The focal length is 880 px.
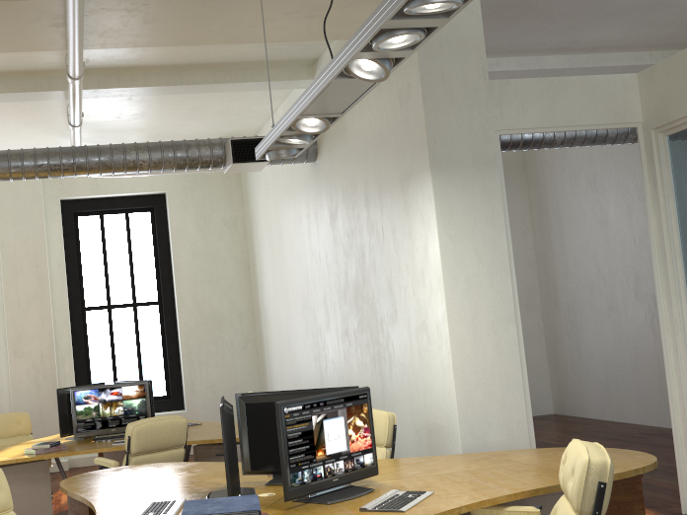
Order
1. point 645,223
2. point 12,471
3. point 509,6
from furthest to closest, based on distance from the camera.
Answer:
point 645,223 → point 509,6 → point 12,471

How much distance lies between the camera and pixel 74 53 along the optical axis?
679 centimetres

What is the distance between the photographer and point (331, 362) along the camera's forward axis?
952cm

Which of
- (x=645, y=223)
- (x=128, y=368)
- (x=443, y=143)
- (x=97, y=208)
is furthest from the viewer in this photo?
(x=128, y=368)

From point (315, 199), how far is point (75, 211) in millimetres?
4834

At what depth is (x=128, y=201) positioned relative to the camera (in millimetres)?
13003

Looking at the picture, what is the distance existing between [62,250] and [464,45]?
25.0ft

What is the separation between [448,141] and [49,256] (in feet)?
24.9

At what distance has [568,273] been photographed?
45.4 ft

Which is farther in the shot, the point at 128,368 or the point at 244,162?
the point at 128,368

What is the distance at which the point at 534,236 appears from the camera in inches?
578

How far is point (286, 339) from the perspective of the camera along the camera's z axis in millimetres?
11348

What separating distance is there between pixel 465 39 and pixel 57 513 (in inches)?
238

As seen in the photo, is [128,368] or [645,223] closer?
[645,223]

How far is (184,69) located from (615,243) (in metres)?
6.74

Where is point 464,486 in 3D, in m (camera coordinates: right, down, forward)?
(0.63, 1.22, 4.77)

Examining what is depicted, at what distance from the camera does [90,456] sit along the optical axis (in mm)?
12201

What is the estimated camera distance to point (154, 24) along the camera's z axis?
6.76 metres

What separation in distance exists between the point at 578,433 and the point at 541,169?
14.4ft

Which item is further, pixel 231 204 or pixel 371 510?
pixel 231 204

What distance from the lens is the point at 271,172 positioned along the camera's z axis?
11.5 meters

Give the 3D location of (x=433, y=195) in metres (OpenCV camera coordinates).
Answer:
(0.65, -0.45, 6.70)

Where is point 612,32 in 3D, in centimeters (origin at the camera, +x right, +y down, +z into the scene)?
(273, -232, 966)
